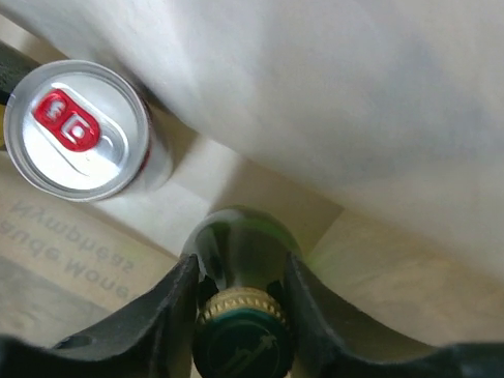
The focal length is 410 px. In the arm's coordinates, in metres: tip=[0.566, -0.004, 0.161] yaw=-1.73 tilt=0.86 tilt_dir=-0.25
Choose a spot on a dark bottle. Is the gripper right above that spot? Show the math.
Dark bottle: pixel (242, 342)
Spot straight below the gripper: (240, 265)
Offset right in the image ≈ -0.003 m
Offset up in the image ≈ -0.013 m
Image right, in the arm's axes = (cos(yaw), sin(yaw)) = (cos(-1.73), sin(-1.73)) = (-0.159, -0.987)
Image up, in the arm's axes = (-sin(yaw), cos(yaw)) = (0.987, -0.159)
Move = offset right × image right + offset up × image up = -0.003 × (-0.159, -0.987) + (-0.013) × (0.987, -0.159) = (-0.012, 0.005) m
New position = tip + move = (0.566, -0.004) + (-0.012, 0.005) = (0.554, 0.001) m
Length of the move = √((-0.012)² + 0.005²) = 0.013 m
Lined up (within 0.02 m)? 0.013 < 0.02, so yes
